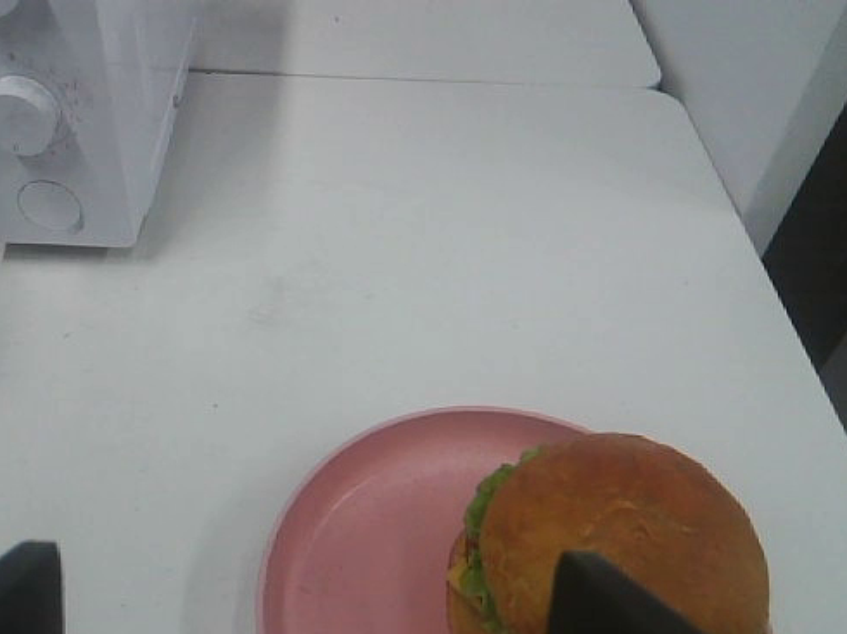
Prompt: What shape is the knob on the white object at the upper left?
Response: Round

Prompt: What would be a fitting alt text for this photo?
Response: A burger sits on the right side of a pink plate on a white surface, with part of a white object with a knob at the upper left.

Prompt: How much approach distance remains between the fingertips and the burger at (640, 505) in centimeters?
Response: 16.5 cm.

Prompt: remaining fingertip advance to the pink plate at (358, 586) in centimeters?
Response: 22.8 cm.

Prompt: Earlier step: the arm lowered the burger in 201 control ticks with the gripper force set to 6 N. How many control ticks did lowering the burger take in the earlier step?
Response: Lowering the burger took 201 control ticks.

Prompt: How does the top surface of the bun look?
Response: It is golden brown and smooth, with a slight shine.

